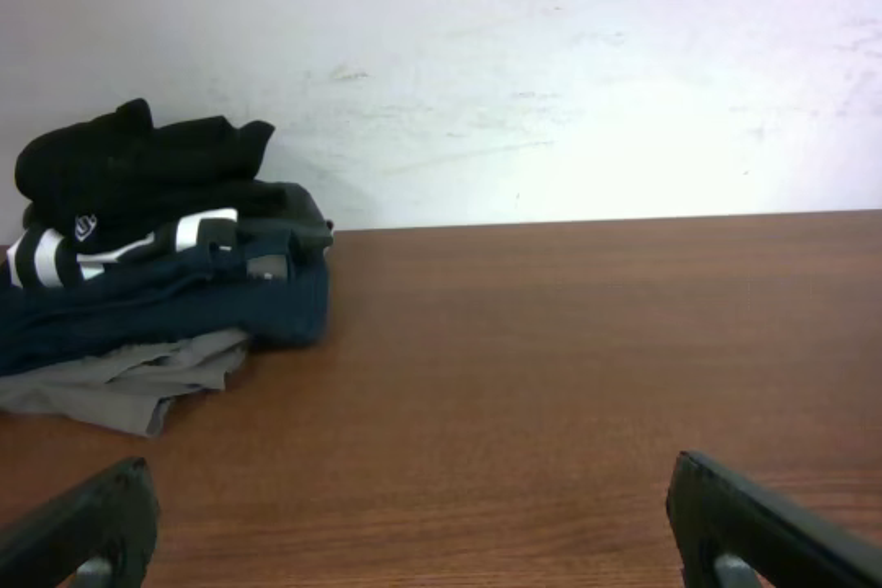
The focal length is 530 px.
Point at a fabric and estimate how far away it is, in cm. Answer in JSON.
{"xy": [46, 263], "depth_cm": 37.6}
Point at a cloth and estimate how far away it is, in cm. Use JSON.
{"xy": [188, 294], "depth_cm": 38.2}
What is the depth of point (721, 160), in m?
0.603
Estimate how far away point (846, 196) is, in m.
0.629
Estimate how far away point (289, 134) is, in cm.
57.5
